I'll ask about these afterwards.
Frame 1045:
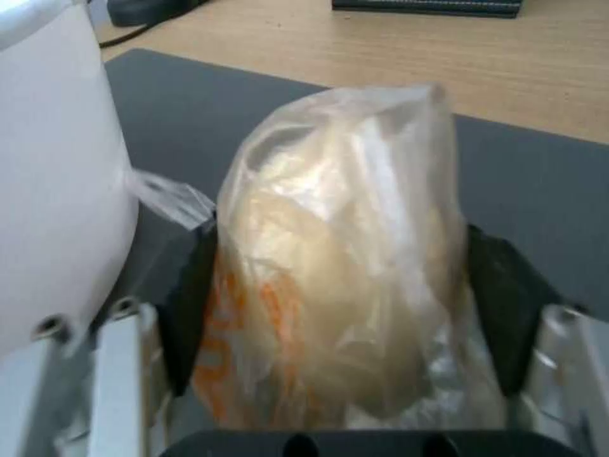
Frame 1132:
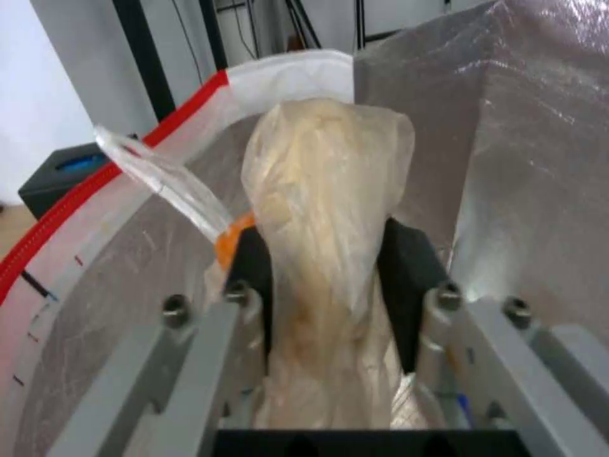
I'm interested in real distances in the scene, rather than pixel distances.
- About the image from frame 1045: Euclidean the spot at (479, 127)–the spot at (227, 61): 23 cm.
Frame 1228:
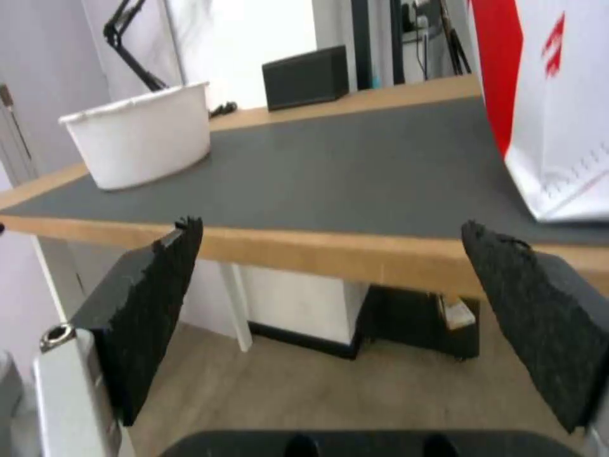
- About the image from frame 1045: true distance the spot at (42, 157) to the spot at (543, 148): 22 cm.
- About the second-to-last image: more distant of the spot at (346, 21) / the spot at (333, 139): The spot at (346, 21).
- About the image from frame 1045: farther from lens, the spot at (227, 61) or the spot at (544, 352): The spot at (227, 61).
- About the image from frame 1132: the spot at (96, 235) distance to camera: 18 cm.
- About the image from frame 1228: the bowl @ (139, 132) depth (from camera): 45 cm.
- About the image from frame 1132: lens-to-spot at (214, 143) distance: 22 cm.
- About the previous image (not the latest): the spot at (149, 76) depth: 75 cm.
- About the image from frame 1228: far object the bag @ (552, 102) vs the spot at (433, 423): The spot at (433, 423).
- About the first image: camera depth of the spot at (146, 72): 31 cm.
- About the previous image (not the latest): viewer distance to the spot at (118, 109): 76 cm.
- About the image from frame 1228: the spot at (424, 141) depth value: 41 cm.
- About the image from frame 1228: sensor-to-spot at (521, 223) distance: 22 cm.
